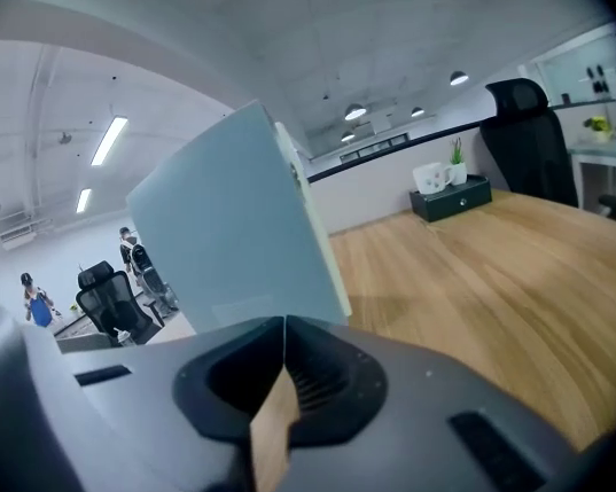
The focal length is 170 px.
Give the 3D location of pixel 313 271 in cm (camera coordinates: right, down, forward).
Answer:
(0.6, 2.6, 18.1)

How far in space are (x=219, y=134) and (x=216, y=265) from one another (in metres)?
0.144

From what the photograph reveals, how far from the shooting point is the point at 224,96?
121.0 cm

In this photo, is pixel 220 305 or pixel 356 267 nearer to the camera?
pixel 220 305

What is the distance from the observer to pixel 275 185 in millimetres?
152

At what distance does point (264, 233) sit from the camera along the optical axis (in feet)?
0.552

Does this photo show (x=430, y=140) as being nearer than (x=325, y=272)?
No

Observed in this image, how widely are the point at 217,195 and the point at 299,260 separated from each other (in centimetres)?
10.9

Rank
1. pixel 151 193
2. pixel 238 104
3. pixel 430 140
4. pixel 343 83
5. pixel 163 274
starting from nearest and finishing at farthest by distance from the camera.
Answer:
1. pixel 151 193
2. pixel 163 274
3. pixel 430 140
4. pixel 238 104
5. pixel 343 83

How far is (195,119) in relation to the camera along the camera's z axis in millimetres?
2786

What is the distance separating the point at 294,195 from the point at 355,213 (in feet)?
1.960

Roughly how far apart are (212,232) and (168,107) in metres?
4.009

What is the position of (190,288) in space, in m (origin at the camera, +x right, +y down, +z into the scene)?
(-0.158, 0.062, 0.203)

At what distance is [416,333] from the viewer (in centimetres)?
20.8

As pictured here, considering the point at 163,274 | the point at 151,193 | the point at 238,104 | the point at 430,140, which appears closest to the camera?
the point at 151,193

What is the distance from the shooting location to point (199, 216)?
16.5 centimetres

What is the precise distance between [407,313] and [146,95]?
3.893m

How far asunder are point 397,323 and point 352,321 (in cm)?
7.0

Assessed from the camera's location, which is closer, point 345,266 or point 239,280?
point 239,280

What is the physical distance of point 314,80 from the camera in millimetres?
2866

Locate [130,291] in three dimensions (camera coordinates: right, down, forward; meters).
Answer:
(-1.558, 0.459, 1.058)

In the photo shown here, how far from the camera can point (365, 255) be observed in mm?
468

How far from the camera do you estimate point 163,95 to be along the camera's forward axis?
66.56 inches
